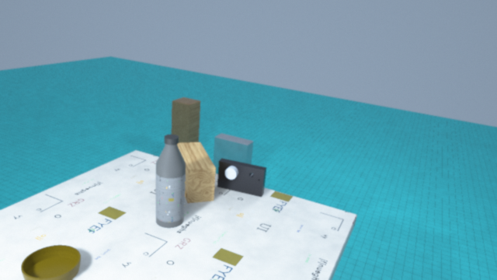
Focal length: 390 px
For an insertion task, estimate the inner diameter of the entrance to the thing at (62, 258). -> 9cm.
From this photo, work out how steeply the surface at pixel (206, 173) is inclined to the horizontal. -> 89 degrees.
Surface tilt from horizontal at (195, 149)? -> 0 degrees.
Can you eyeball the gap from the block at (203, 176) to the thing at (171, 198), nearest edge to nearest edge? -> 6cm.
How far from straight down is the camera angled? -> 70 degrees.
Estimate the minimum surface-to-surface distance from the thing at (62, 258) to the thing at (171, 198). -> 18cm.
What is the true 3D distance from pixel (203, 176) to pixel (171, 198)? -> 14cm.
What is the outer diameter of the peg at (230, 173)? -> 3cm.
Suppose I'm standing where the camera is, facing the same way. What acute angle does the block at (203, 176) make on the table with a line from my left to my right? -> 71 degrees.
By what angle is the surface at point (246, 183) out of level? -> 90 degrees.
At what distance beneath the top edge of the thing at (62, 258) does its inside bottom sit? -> 2cm.
